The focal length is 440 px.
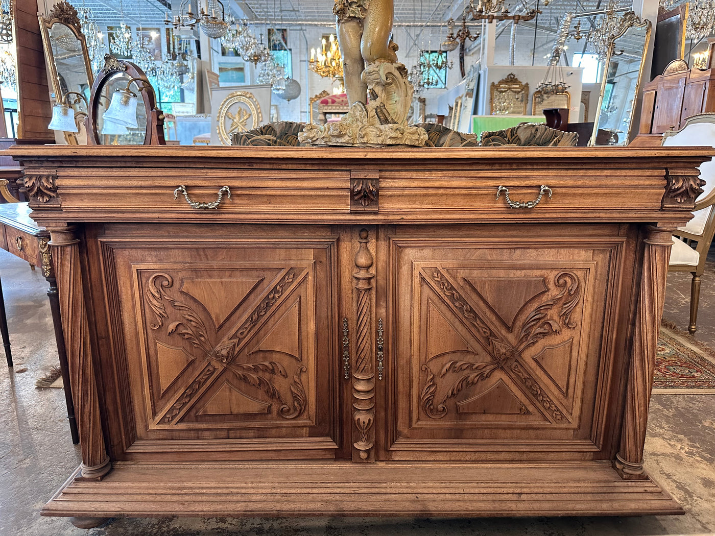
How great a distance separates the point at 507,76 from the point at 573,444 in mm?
7008

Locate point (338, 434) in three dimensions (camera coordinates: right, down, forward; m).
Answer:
(-0.06, 0.54, 1.43)

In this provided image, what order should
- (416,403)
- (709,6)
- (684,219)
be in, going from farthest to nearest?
(709,6) > (416,403) > (684,219)

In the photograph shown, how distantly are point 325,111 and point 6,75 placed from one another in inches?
118

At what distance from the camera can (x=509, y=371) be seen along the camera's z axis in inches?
54.8

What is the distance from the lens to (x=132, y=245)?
1288mm

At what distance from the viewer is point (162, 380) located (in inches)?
55.0

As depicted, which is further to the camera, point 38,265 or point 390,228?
point 38,265

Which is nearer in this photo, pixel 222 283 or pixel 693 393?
pixel 222 283

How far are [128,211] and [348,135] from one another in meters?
0.64

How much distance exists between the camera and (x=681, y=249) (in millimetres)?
2695

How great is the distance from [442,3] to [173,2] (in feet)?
21.1

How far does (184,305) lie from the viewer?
4.40 feet

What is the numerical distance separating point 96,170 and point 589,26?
13.5 meters

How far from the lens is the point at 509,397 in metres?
1.41

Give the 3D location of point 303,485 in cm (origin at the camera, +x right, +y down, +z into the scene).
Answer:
(-16, 66, 135)

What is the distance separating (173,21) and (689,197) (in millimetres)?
6852

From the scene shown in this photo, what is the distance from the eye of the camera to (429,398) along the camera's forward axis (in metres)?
1.42

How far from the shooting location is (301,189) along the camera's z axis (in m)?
1.20

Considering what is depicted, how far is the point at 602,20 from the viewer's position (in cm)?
550

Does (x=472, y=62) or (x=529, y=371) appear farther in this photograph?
(x=472, y=62)

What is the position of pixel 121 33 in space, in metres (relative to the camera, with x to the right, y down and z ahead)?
(-3.73, -3.70, 7.01)

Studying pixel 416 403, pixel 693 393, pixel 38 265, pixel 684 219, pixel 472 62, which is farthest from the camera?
pixel 472 62
